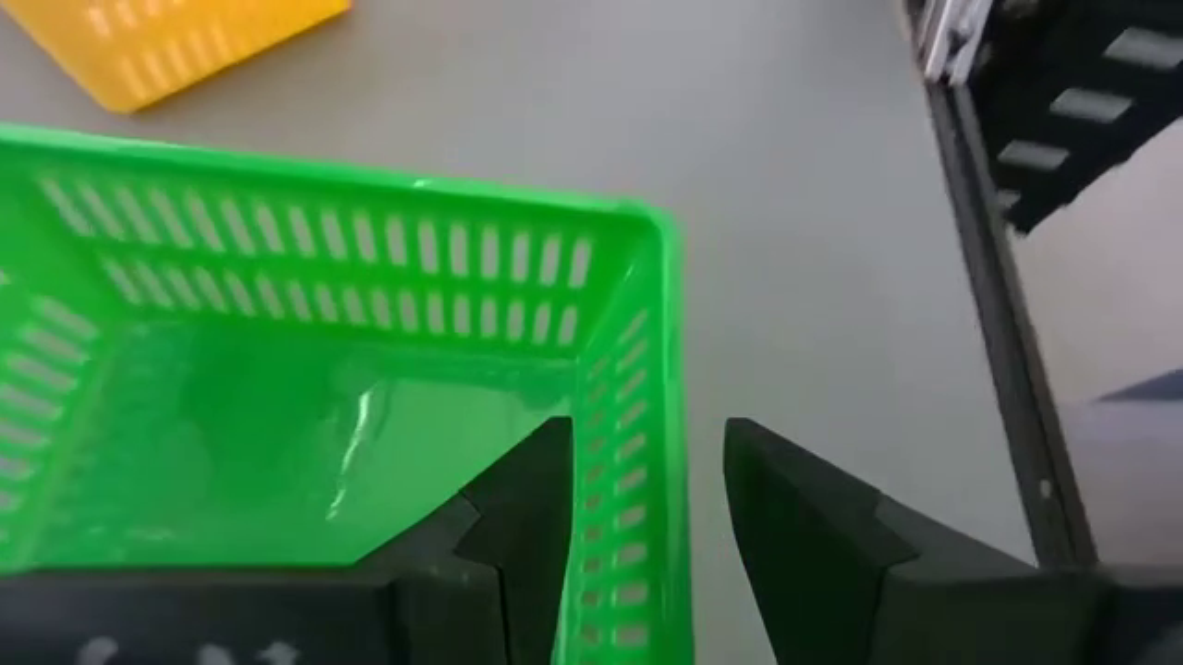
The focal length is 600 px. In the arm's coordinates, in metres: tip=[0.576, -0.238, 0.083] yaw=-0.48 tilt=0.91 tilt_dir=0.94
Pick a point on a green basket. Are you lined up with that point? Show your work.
Green basket: at (298, 331)
Going straight down, the gripper lands at: (652, 442)
Gap right in the image ~ -0.083 m
Gap up in the image ~ 0.043 m
Image right, in the arm's axes = (cos(yaw), sin(yaw)) = (cos(-0.48), sin(-0.48)) = (0.887, -0.462)
Image up, in the arm's axes = (-sin(yaw), cos(yaw)) = (0.462, 0.887)
Move = gap right * image right + gap up * image up = -0.083 * (0.887, -0.462) + 0.043 * (0.462, 0.887) = (-0.054, 0.076) m
Goal = tip + move = (0.576, -0.238) + (-0.054, 0.076) = (0.522, -0.162) m
Length of the move = sqrt((-0.054)**2 + 0.076**2) = 0.093 m
Lined up (within 0.02 m)? 0.093 >= 0.02, so no
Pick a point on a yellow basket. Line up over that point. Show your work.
Yellow basket: at (137, 48)
Going straight down, the gripper lands at: (652, 442)
Gap right in the image ~ -0.142 m
Gap up in the image ~ 0.121 m
Image right, in the arm's axes = (cos(yaw), sin(yaw)) = (cos(-0.48), sin(-0.48)) = (0.887, -0.462)
Image up, in the arm's axes = (-sin(yaw), cos(yaw)) = (0.462, 0.887)
Move = gap right * image right + gap up * image up = -0.142 * (0.887, -0.462) + 0.121 * (0.462, 0.887) = (-0.070, 0.173) m
Goal = tip + move = (0.576, -0.238) + (-0.070, 0.173) = (0.506, -0.065) m
Length of the move = sqrt((-0.070)**2 + 0.173**2) = 0.187 m
Lined up before the move (within 0.02 m)? 0.187 >= 0.02, so no
